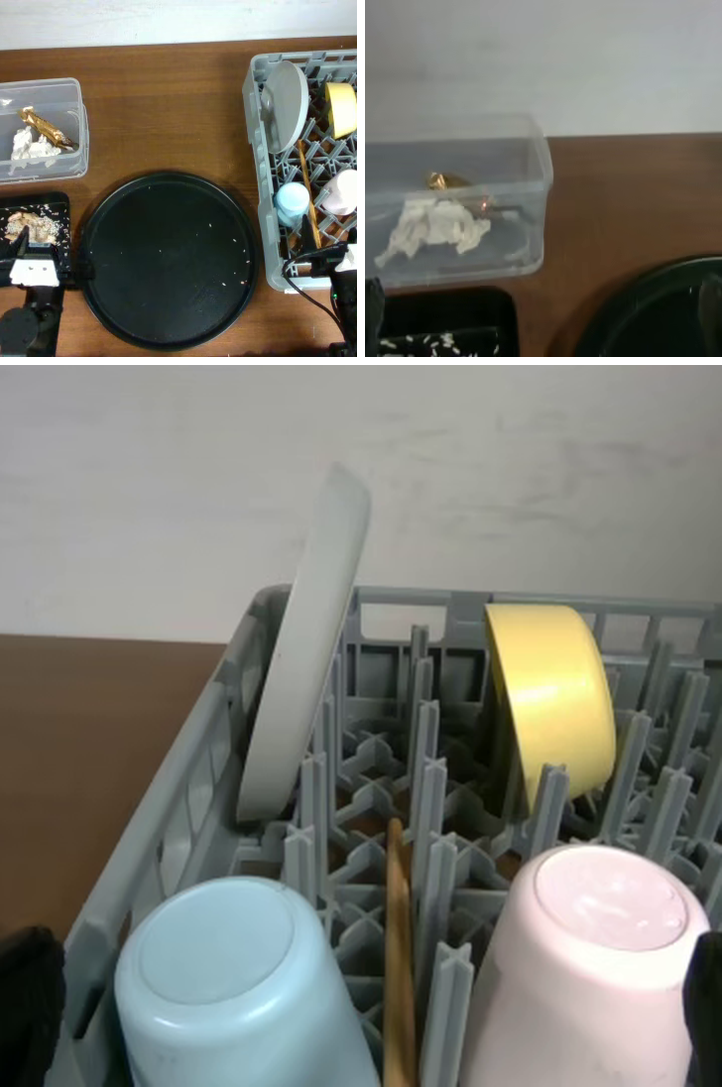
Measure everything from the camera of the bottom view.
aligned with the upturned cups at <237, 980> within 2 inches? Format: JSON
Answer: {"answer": false}
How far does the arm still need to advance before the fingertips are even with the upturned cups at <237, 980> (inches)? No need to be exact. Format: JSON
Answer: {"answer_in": 2}
